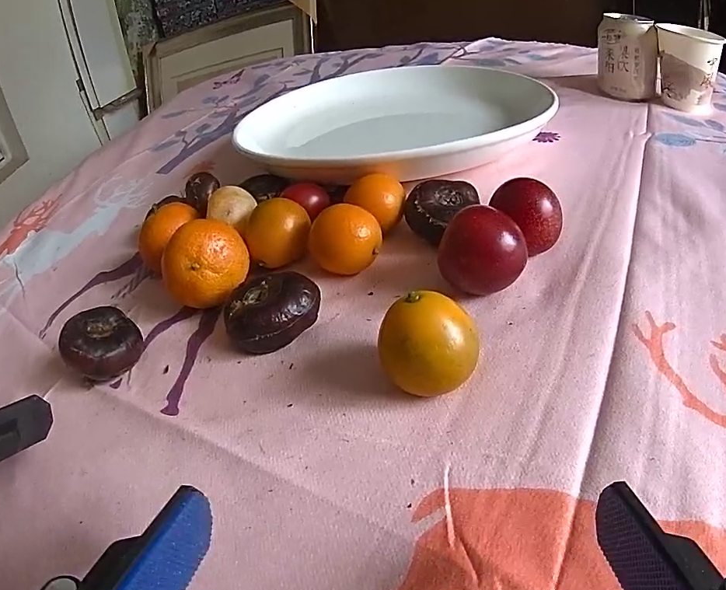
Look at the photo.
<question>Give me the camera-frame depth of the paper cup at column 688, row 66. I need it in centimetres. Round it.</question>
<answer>The paper cup at column 688, row 66 sits about 34 centimetres away.</answer>
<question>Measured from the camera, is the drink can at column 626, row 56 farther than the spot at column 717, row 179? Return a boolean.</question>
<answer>True</answer>
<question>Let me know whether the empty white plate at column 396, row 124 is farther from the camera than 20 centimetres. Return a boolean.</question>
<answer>True</answer>
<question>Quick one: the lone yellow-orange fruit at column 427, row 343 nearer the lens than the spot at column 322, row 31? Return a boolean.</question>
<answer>True</answer>
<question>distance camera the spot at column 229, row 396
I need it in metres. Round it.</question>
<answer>That's 0.20 metres.</answer>
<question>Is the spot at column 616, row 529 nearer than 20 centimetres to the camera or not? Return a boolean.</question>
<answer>True</answer>
